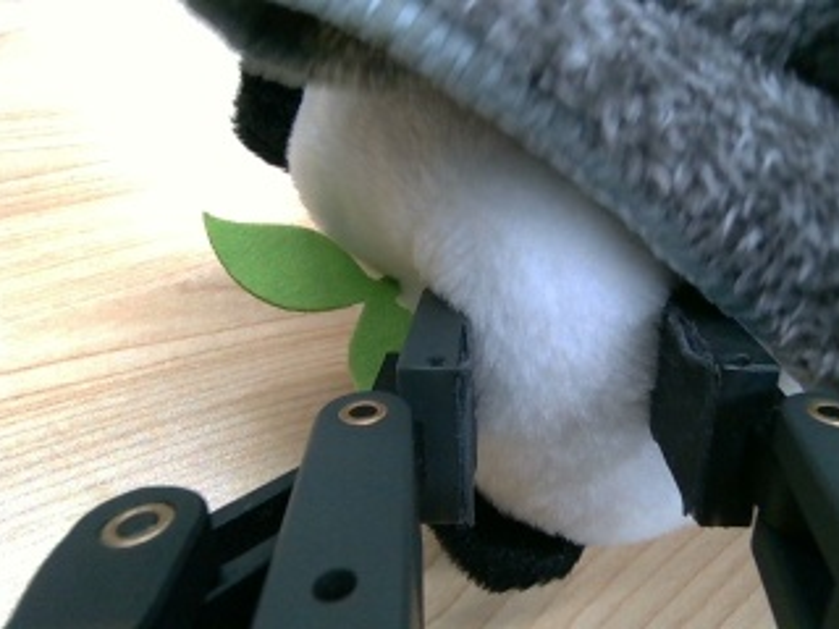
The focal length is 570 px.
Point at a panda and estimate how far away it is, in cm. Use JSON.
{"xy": [557, 381], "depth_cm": 9.1}
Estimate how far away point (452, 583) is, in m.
0.137
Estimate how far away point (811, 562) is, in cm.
6.8
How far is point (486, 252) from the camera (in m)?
0.089
